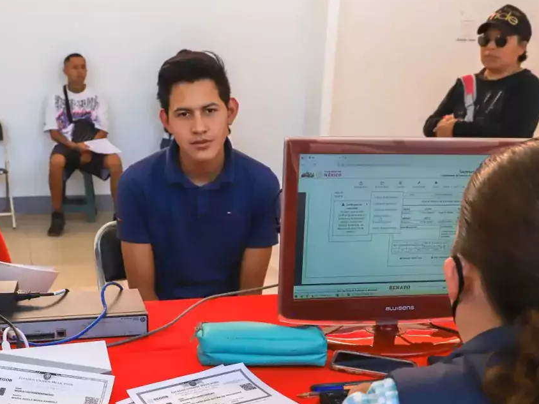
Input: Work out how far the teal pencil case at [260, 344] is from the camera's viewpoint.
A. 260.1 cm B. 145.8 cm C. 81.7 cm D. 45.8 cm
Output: B
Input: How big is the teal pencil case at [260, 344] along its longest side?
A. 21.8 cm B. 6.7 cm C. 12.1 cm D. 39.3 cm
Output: A
